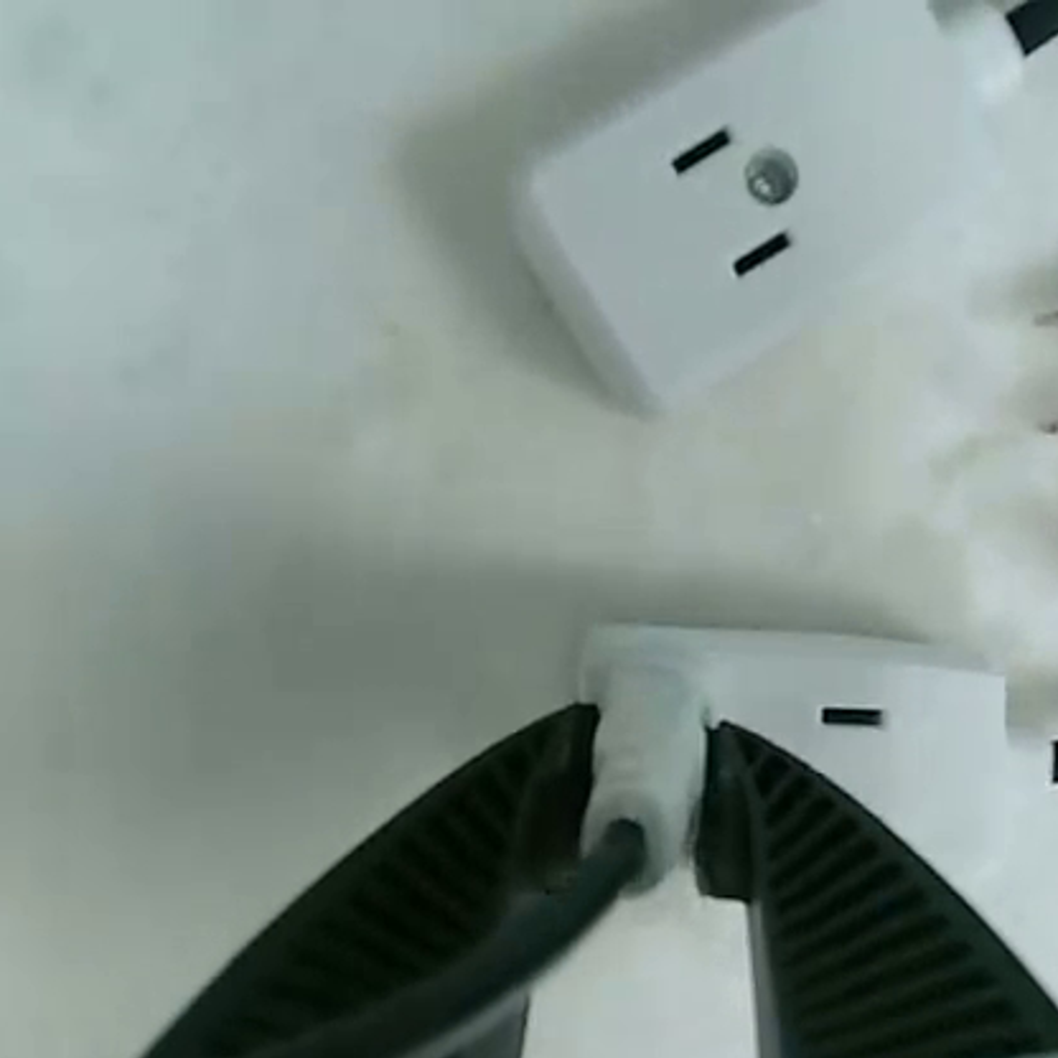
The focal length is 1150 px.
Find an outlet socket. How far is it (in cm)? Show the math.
Position in the image: (743, 189)
Opposite edges: (560, 308), (962, 68)
Size in pixels = √((962 − 560)² + (308 − 68)²) = 468 px
True size ≈ 4.8 cm
Distance = focal length × true size / size in pixels = 1150 × 4.8 / 468 = 11.8 cm
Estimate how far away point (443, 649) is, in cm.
13.7
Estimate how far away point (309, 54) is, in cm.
12.3
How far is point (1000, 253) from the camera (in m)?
0.131
